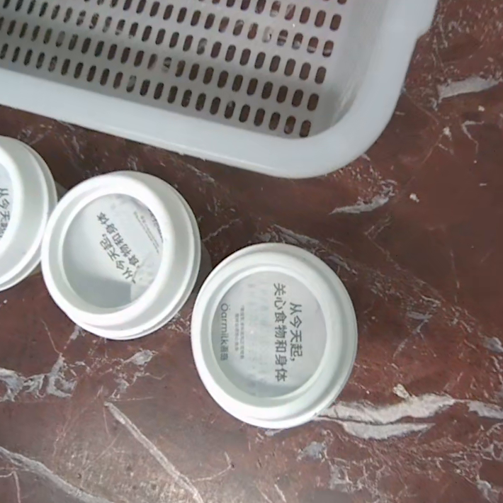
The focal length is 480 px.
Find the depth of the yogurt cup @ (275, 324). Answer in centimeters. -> 20.7
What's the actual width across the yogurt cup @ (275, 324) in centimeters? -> 6.9
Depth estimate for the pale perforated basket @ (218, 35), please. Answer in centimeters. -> 29.5
